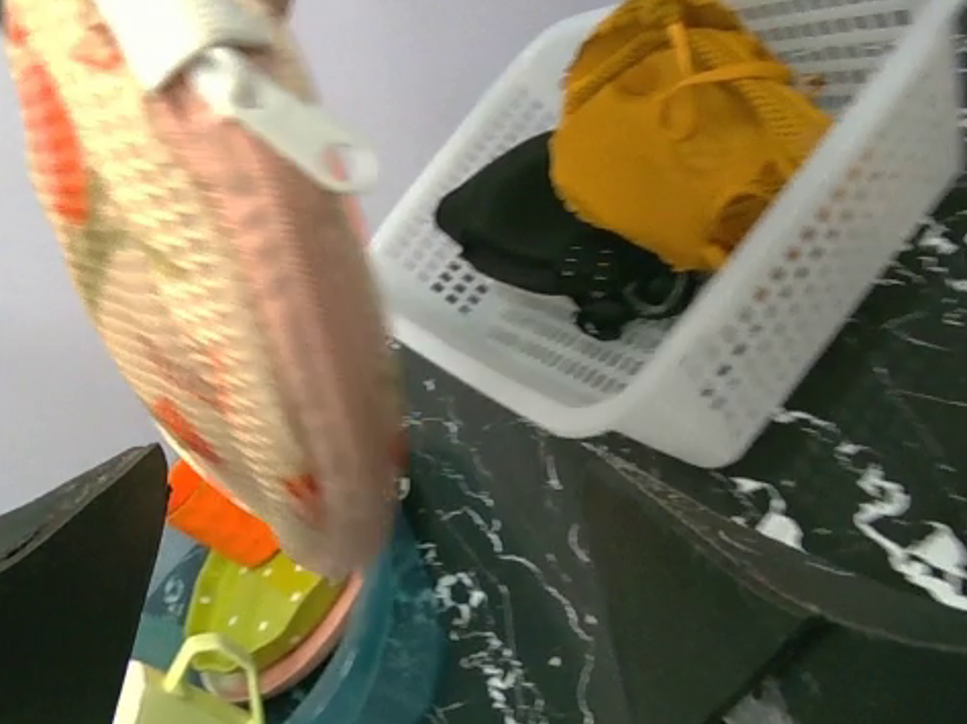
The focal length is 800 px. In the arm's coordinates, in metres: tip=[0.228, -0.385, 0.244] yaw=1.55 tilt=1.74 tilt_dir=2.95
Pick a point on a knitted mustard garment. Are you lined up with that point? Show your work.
Knitted mustard garment: pixel (684, 96)
Where the gripper would land if it went straight down: (370, 469)
Gap right in the image: about 0.099 m
Gap up in the image: about 0.321 m
Image right, in the arm's axes = (cos(yaw), sin(yaw)) = (cos(1.55), sin(1.55)) = (0.021, 1.000)
Image up, in the arm's axes = (-sin(yaw), cos(yaw)) = (-1.000, 0.021)
Move = gap right * image right + gap up * image up = 0.099 * (0.021, 1.000) + 0.321 * (-1.000, 0.021) = (-0.319, 0.106) m
Goal = tip + move = (0.228, -0.385) + (-0.319, 0.106) = (-0.091, -0.279) m
Distance to move = sqrt((-0.319)^2 + 0.106^2) = 0.336 m
Lined up (within 0.02 m)? 0.336 >= 0.02, so no
